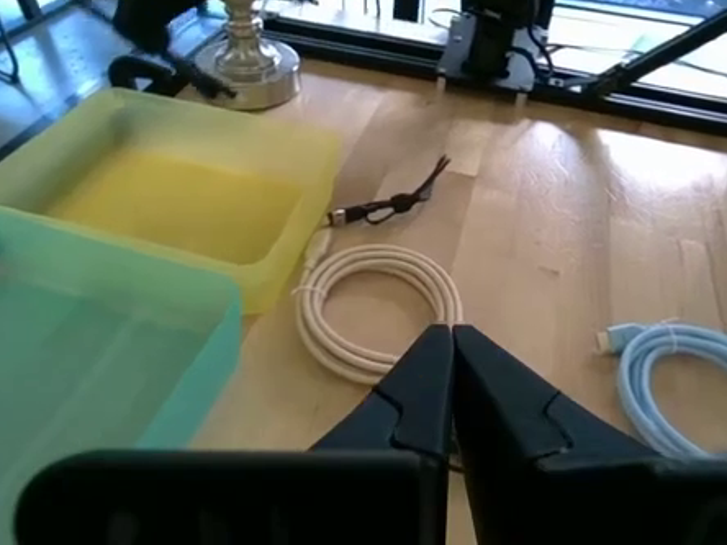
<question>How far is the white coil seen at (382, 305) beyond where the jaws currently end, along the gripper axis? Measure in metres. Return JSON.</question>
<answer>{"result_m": 0.306}</answer>
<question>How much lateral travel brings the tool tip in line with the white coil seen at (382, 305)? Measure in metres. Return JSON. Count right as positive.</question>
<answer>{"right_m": -0.024}</answer>
